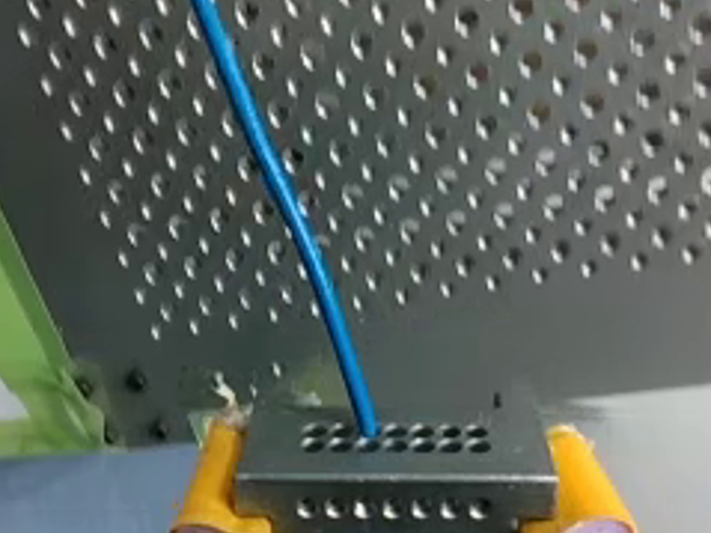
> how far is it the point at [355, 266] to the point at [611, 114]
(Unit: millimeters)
Roughly 123 millimeters.
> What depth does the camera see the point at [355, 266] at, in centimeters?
Roughly 39.0 centimeters.
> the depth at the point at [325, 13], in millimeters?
Roughly 341 millimeters.
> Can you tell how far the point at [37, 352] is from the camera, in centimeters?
Roughly 44.3 centimeters.
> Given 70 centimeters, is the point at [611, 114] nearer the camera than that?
Yes.
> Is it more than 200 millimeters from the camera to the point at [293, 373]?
Yes.
